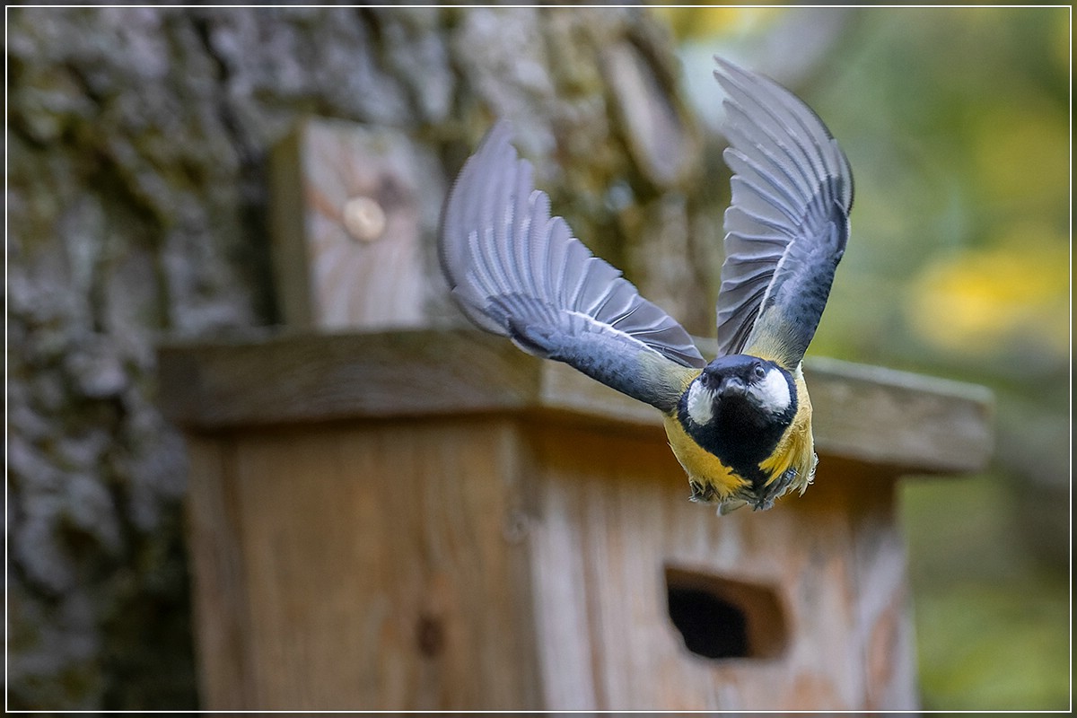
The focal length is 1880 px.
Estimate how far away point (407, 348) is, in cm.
58.5
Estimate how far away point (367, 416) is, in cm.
60.0
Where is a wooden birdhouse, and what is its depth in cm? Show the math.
Pixel: (528, 525)
Edges: (192, 493), (903, 571)
Apparent size = sqrt((903 - 192)^2 + (571 - 493)^2) = 715 px
Physical size ≈ 23.5 cm
Distance = focal length * physical size / apparent size = 1880 * 23.5 / 715 = 61.8 cm
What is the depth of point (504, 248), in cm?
52.9
